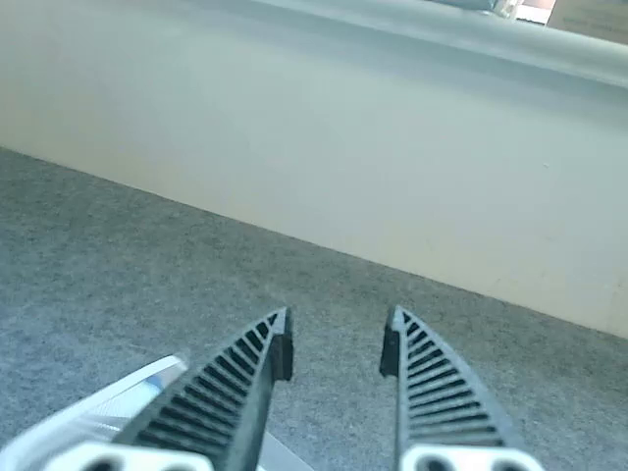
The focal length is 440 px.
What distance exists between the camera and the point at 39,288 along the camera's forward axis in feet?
1.175

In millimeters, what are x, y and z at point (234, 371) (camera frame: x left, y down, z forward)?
(21, 31, 103)

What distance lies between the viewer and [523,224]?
0.461 m

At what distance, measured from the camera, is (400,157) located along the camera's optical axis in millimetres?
469

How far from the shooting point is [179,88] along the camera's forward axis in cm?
50.7

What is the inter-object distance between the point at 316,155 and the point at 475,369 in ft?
0.892

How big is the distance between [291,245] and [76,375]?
0.812 feet

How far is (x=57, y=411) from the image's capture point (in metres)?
0.270

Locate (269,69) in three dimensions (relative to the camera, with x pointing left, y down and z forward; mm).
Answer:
(60, -175, 466)

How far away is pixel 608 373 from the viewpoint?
40.8 cm

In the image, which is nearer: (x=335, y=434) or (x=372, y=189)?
(x=335, y=434)

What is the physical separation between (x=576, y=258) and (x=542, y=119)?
5.94 inches

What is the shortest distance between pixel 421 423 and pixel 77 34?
0.596 meters

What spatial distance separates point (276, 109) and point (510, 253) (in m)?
0.298

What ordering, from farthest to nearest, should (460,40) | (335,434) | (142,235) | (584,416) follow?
(142,235), (460,40), (584,416), (335,434)

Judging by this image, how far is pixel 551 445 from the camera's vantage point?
32.2cm

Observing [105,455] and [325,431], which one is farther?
[325,431]

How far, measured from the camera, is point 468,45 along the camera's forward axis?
40.3cm

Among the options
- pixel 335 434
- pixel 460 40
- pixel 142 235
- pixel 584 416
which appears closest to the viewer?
pixel 335 434

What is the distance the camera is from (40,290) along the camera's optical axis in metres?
0.356

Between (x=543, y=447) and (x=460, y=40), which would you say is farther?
(x=460, y=40)

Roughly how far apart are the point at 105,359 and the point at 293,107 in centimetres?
30.4

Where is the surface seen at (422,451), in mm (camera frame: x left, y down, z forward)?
(-16, 36, 75)
